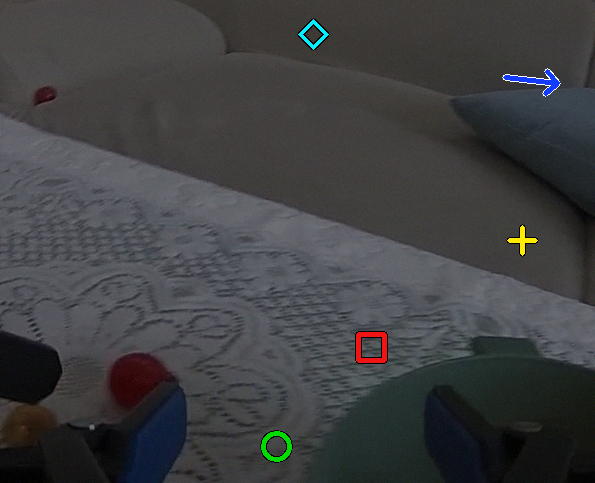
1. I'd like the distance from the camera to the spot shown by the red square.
About 383 mm.
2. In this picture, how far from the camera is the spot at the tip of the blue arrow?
About 1079 mm.
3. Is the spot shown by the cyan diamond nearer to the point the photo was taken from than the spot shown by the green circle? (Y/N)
N.
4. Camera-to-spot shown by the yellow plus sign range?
About 591 mm.
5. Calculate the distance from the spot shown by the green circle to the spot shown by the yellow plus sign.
About 393 mm.
